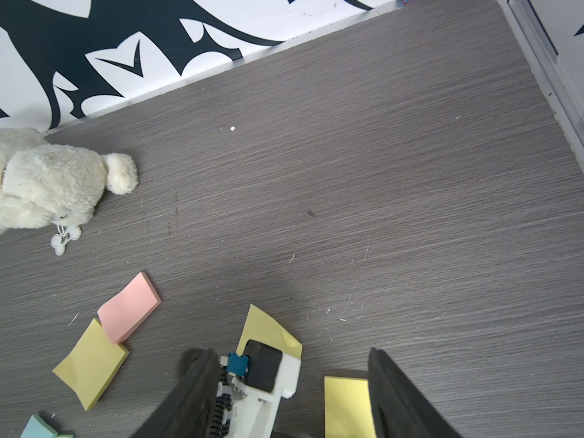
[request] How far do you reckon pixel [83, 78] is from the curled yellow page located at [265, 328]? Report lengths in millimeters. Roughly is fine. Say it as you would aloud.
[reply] four hundred ninety-six millimetres
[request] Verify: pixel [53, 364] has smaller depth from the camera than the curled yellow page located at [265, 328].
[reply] nope
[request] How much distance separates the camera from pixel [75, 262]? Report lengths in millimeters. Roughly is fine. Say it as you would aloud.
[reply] three hundred ninety-six millimetres
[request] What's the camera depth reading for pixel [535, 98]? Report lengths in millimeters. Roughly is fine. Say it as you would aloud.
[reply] two hundred eighty-nine millimetres
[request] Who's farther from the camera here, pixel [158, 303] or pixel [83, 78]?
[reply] pixel [83, 78]
